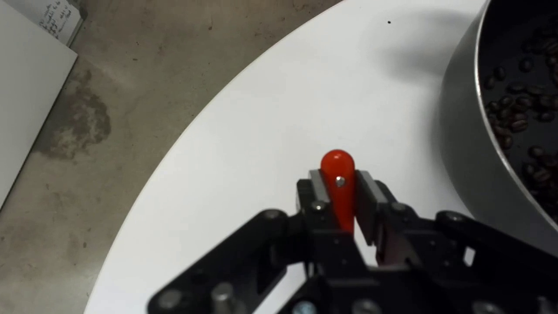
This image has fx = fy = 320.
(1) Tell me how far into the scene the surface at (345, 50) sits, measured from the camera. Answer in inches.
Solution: Along the camera's viewing axis, the surface at (345, 50) is 12.0 in out.
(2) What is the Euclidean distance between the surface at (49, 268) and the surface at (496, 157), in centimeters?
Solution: The distance separating the surface at (49, 268) and the surface at (496, 157) is roughly 137.0 cm.
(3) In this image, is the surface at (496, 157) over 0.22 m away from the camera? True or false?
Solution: False.
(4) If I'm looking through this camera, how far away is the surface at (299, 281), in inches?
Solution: In this image, the depth of the surface at (299, 281) is roughly 10.3 in.
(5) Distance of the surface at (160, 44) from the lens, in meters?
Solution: Along the camera's viewing axis, the surface at (160, 44) is 1.243 m out.
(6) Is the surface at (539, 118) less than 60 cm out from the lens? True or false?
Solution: True.
